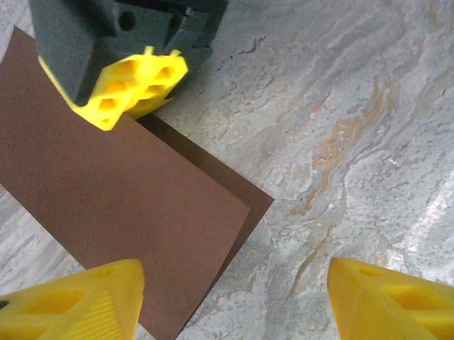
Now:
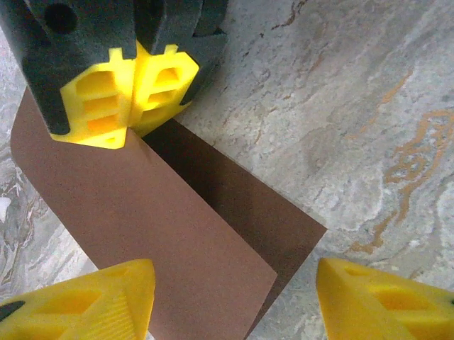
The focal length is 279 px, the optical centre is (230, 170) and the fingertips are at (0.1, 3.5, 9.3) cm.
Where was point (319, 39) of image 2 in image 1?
[272, 65]
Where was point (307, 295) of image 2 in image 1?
[258, 250]
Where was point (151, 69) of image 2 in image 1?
[157, 65]
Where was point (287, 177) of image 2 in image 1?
[246, 162]
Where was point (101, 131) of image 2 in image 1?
[105, 110]
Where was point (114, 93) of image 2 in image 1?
[129, 79]
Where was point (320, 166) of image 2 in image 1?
[270, 153]
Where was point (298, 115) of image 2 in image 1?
[256, 116]
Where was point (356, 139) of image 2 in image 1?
[295, 135]
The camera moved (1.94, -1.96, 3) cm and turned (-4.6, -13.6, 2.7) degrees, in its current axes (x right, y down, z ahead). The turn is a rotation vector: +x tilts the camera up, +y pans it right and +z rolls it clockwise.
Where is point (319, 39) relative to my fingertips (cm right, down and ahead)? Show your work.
In image 1: (272, 65)
Lens distortion: small
Corrected for the turn = (272, 65) rotated by (4.6, 13.6, -2.7) degrees = (340, 27)
Disparity in x = 340 − 319 = 21 px
Pixels from centre = 340 − 230 = 110 px
Depth = (focal length × move right − pixels from centre × move ahead) / disparity = (279 × 1.94 − 110 × 3) / 21 = (541.26 − 330) / 21 = 211.26 / 21 = 10.1 cm
Right of the camera = (x − centre x) × depth / focal length = (319 − 230) × 10.1 / 279 = 3.2 cm
Down from the camera = (y − centre y) × depth / focal length = (39 − 170) × 10.1 / 279 = -4.7 cm
Offset = (right, down, depth) − fingertips = (3.2, -4.7, 10.1) − (0.1, 3.5, 9.3) = (3.1, -8.2, 0.8) cm
Between the fingers? no
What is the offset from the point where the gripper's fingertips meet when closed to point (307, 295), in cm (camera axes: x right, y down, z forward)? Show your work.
In image 1: (258, 250)
Lens distortion: small
Corrected for the turn = (258, 250) rotated by (4.6, 13.6, -2.7) degrees = (330, 227)
Disparity in y = 227 − 295 = -68 px
Pixels from centre = 227 − 170 = 57 px
Depth = (focal length × move down − pixels from centre × move ahead) / disparity = (279 × (-1.96) − 57 × 3) / (-68) = (-546.84 − 171) / (-68) = -717.84 / (-68) = 10.6 cm
Right of the camera = (x − centre x) × depth / focal length = (307 − 230) × 10.6 / 279 = 2.9 cm
Down from the camera = (y − centre y) × depth / focal length = (295 − 170) × 10.6 / 279 = 4.7 cm
Offset = (right, down, depth) − fingertips = (2.9, 4.7, 10.6) − (0.1, 3.5, 9.3) = (2.8, 1.2, 1.3) cm
Between the fingers? maybe
